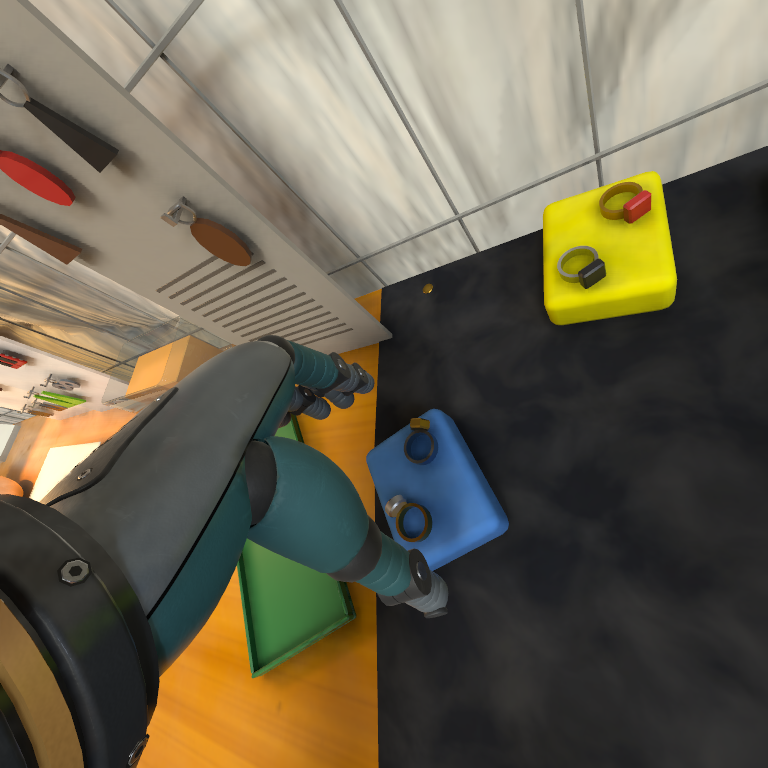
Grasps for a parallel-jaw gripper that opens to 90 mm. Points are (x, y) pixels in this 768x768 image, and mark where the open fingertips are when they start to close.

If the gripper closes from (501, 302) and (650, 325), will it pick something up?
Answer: No

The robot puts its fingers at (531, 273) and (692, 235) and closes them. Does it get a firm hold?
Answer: Yes

